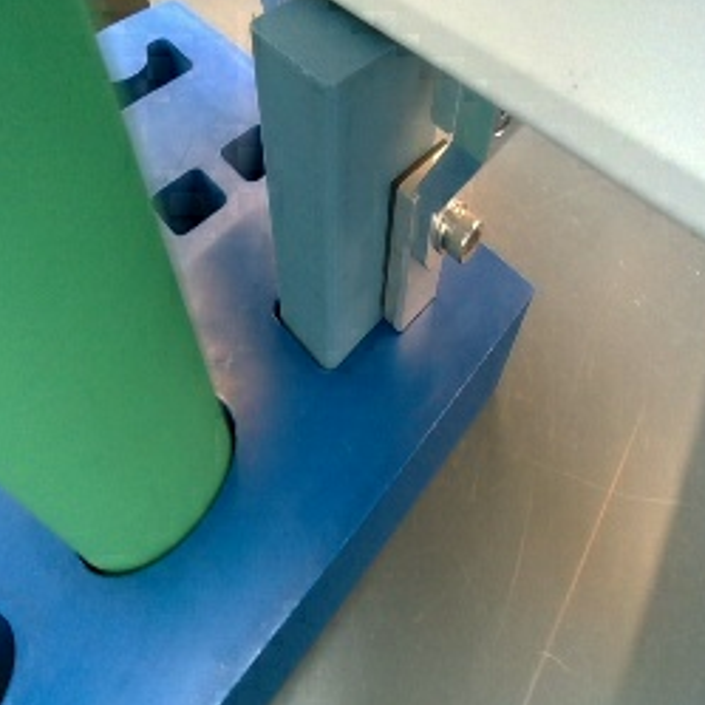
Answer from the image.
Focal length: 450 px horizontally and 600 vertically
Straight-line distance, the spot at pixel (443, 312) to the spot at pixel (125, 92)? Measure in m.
The spot at pixel (443, 312) and the spot at pixel (125, 92) sit about 0.168 meters from each other.
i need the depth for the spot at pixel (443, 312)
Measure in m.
The spot at pixel (443, 312) sits 0.157 meters from the camera.
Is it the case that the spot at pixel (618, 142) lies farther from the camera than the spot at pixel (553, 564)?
nope
